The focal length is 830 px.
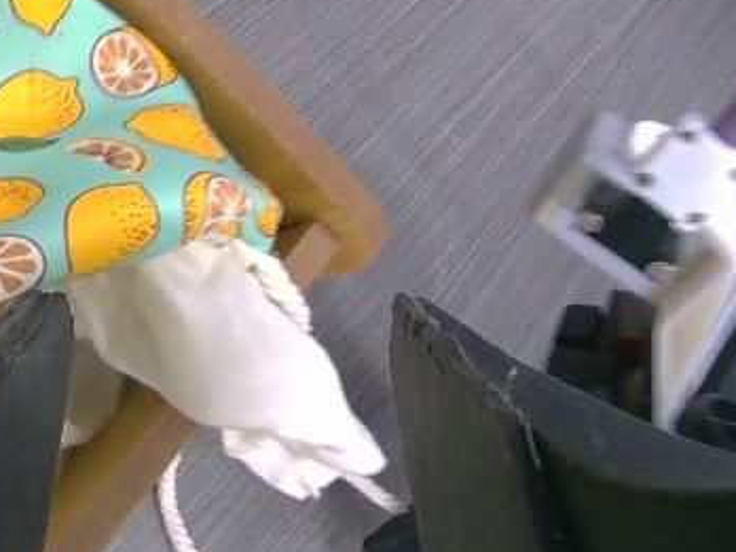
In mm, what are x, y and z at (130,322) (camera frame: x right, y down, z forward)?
(-53, 10, 182)

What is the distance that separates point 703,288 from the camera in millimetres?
202

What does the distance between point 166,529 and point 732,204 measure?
0.668 ft

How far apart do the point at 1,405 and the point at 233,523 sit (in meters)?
0.215

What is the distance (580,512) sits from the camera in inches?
2.85

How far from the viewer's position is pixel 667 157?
0.197 meters

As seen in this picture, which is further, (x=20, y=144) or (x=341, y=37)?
(x=341, y=37)

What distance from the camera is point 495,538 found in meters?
0.094

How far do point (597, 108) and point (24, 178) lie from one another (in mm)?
344

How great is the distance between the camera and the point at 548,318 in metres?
0.403

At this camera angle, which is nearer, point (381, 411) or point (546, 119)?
point (381, 411)

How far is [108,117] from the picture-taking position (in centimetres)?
18.6

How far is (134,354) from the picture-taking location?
0.184 m

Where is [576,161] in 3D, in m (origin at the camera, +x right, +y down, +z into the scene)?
(0.049, -0.028, 0.207)

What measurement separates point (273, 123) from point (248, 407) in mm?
74

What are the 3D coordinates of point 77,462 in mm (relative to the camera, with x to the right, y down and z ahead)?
(-72, 46, 201)

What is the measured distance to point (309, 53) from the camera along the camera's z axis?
1.128ft

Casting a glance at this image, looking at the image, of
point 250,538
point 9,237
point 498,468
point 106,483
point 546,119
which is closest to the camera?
point 498,468

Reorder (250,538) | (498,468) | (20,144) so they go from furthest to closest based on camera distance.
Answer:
(250,538)
(20,144)
(498,468)

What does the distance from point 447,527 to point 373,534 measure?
0.199m

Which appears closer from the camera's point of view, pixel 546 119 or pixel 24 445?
pixel 24 445

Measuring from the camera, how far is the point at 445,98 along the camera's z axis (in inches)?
15.08

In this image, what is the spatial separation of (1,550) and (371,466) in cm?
12.0
